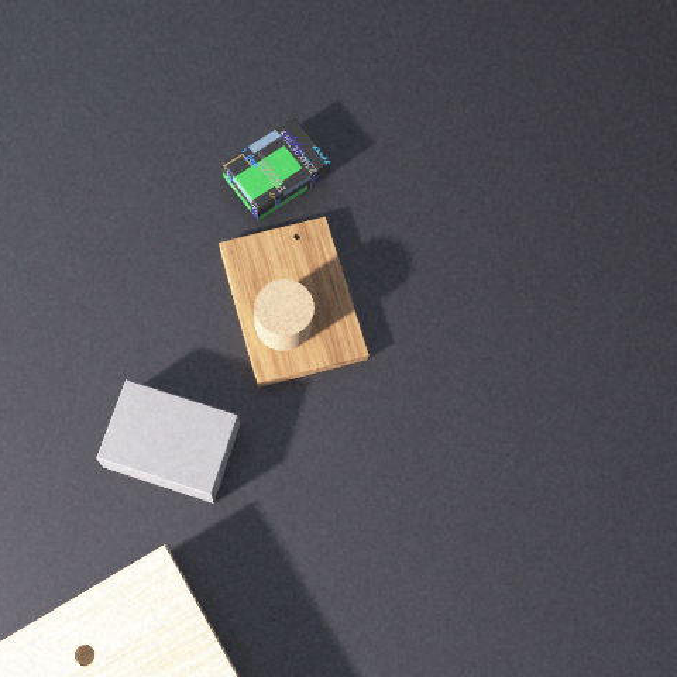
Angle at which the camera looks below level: 71°
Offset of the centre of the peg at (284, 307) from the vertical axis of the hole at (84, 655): 224 mm
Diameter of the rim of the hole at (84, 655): 11 mm
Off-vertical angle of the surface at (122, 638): 90°
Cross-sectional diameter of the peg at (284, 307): 35 mm
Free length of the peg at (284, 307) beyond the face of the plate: 30 mm
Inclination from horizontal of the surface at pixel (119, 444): 0°
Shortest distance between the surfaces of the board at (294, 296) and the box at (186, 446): 26 mm
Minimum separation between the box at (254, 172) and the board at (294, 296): 12 mm
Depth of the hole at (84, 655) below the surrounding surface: 11 mm
